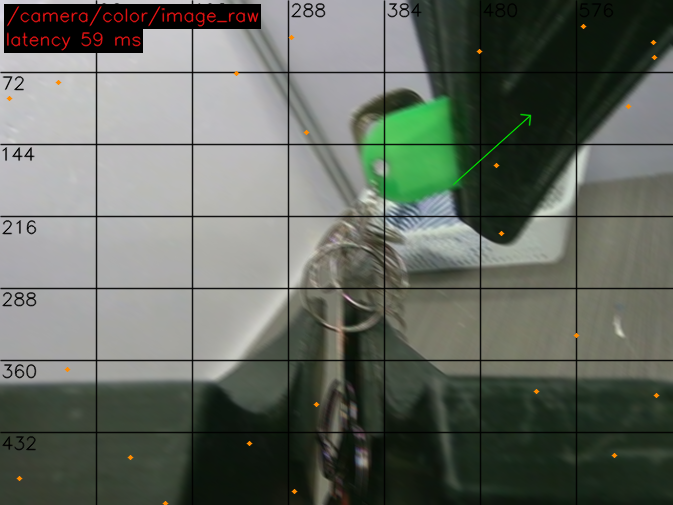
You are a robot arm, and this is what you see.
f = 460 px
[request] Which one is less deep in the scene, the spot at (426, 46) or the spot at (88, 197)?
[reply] The spot at (426, 46) is nearer.
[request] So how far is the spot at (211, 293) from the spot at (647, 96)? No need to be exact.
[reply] Around 72 cm.
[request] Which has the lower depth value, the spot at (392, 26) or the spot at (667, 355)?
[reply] Closer: the spot at (667, 355)
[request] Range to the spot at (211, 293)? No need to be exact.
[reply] Approximately 79 cm.
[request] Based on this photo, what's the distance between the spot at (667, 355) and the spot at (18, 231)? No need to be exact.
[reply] Around 75 cm.
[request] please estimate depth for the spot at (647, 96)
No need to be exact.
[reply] Close to 60 cm.
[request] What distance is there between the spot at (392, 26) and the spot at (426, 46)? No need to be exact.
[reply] I'd say 69 cm.
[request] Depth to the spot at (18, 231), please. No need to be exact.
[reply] Around 59 cm.
